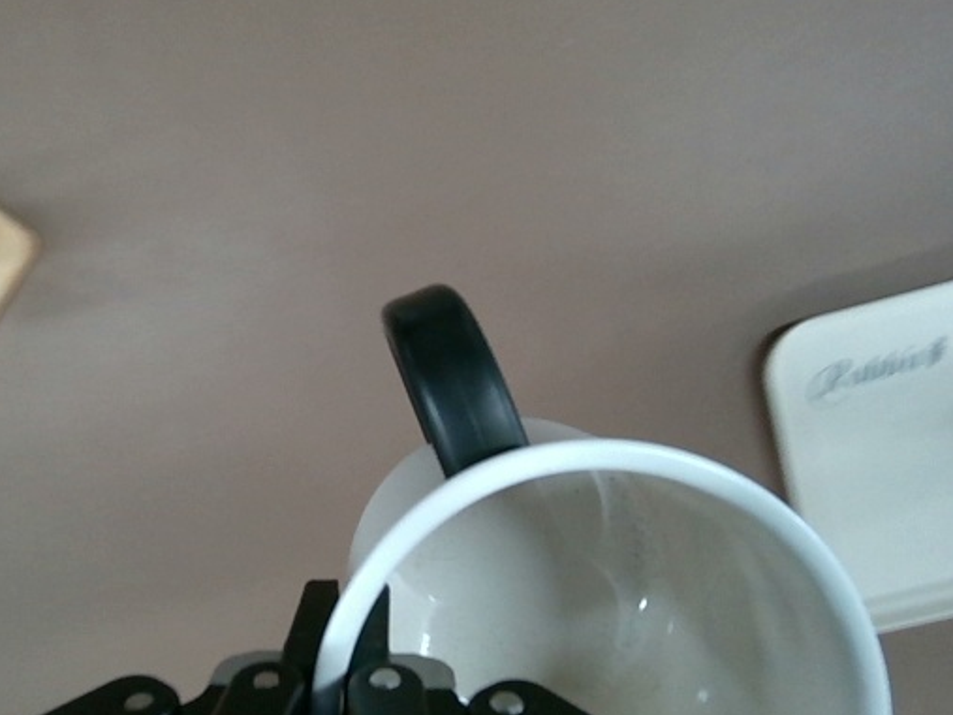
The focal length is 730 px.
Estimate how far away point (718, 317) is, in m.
0.480
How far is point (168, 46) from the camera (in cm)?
47.5
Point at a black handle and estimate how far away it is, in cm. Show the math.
Pixel: (452, 375)
Edges: (407, 393), (493, 359)
Size in the image = √((493 - 407)² + (393 - 359)²) = 92 px
Physical size ≈ 1.7 cm
Distance from the camera = focal length · physical size / size in the image = 730 · 1.7 / 92 = 13.5 cm
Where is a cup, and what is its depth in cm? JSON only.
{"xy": [628, 576], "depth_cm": 19.5}
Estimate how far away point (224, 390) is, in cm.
50.4
